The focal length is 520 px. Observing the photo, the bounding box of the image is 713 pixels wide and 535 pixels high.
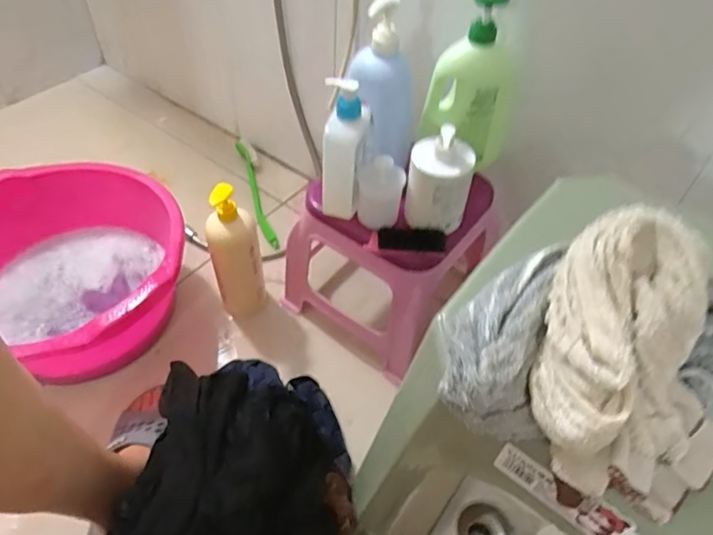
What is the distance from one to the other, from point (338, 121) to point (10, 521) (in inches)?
28.22

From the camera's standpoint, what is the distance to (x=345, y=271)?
105.3 cm

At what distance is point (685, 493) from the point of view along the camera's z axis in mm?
296

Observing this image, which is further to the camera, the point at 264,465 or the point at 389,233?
the point at 389,233

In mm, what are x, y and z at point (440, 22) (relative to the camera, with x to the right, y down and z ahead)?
(121, -354, 748)

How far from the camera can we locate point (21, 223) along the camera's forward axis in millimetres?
952

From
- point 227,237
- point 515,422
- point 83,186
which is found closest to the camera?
point 515,422

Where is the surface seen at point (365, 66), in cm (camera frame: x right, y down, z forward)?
(1.2, -27.1, 69.7)

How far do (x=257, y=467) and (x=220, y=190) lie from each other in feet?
1.316

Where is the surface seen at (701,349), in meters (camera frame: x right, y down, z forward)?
(0.207, 0.049, 0.310)

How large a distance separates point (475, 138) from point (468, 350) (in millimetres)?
524

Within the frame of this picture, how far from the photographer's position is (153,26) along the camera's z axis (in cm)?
126.5

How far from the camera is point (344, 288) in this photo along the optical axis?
103.3cm

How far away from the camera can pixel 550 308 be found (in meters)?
0.321

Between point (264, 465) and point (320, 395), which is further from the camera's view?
point (320, 395)

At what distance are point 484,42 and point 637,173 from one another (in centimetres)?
27.1

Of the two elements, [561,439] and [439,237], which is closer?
[561,439]

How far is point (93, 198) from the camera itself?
958 mm

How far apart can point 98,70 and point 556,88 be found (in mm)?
1289

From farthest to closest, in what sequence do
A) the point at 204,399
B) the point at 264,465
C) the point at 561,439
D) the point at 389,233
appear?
the point at 389,233 → the point at 204,399 → the point at 264,465 → the point at 561,439

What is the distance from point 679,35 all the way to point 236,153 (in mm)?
932

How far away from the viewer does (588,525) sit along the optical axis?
1.083 ft

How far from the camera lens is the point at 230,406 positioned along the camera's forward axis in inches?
24.01
